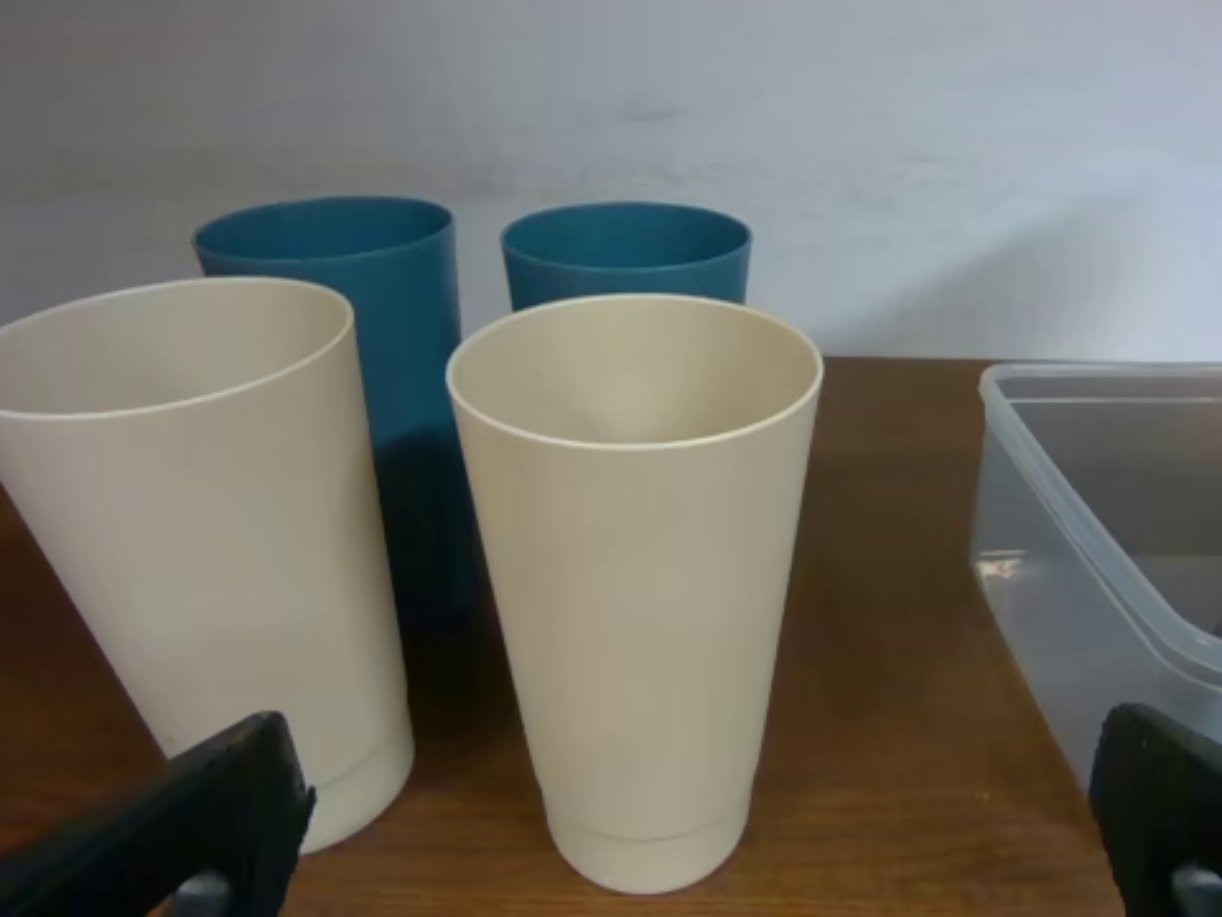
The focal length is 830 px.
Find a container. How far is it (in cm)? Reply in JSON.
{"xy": [1113, 587], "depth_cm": 25.0}
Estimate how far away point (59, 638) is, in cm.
35.7
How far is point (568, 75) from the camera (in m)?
0.54
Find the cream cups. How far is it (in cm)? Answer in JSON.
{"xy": [199, 546], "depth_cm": 19.9}
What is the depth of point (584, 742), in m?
0.22
